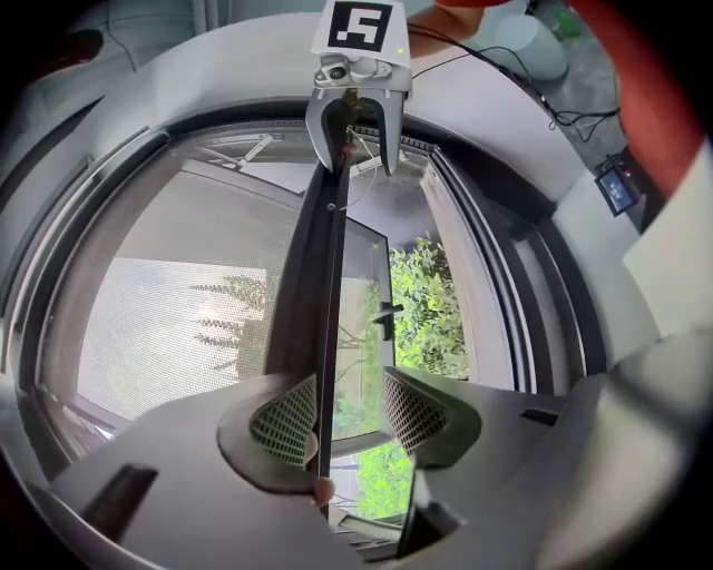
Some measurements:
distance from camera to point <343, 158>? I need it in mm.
~181 mm.
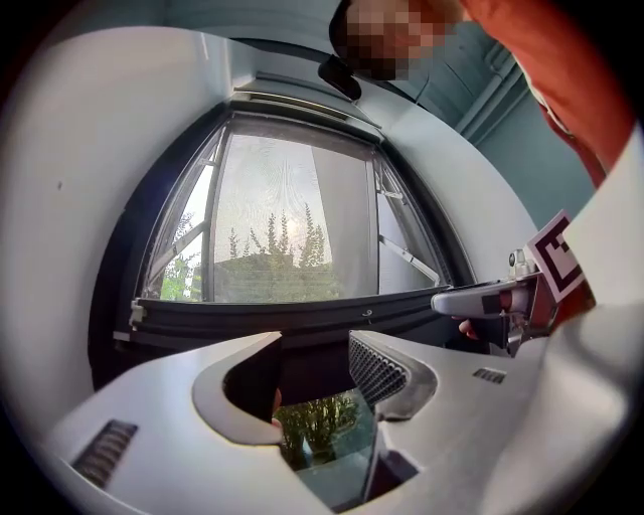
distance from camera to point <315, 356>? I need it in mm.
~173 mm.
